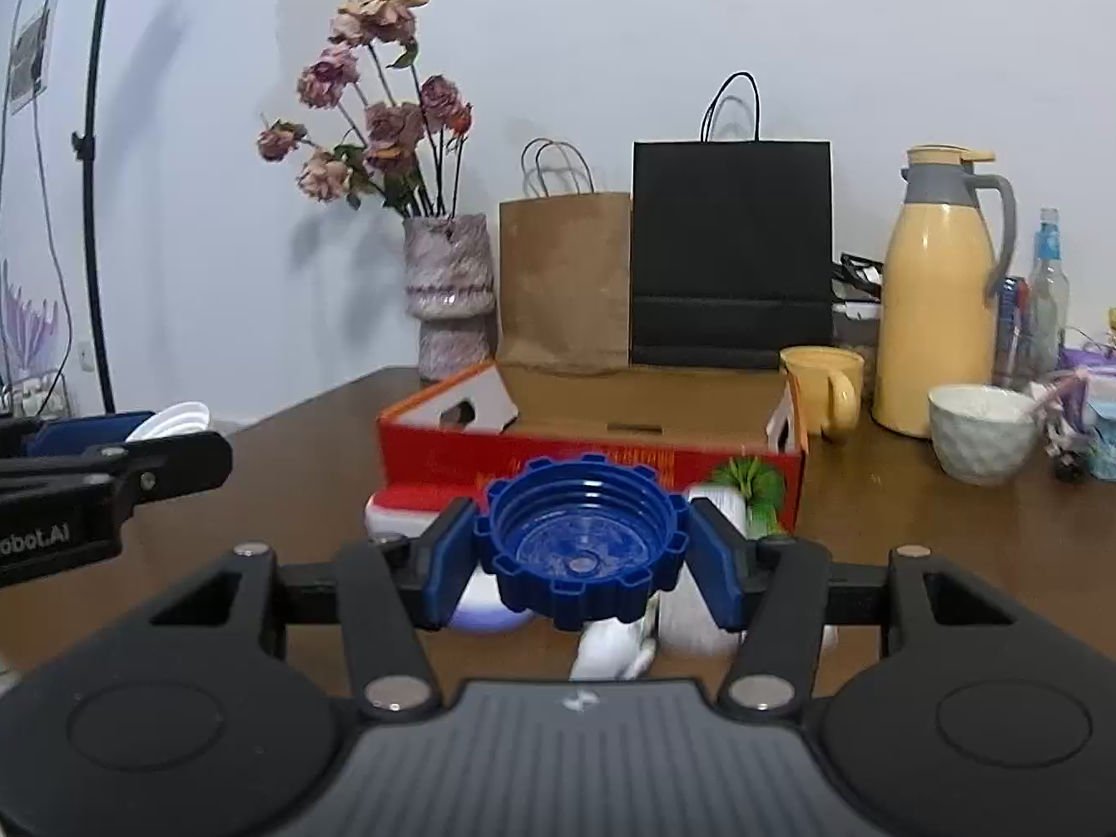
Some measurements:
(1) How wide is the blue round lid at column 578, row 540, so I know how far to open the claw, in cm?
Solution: I'd say 4.4 cm.
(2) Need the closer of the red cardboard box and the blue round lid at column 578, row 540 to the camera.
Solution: It looks like the blue round lid is nearer.
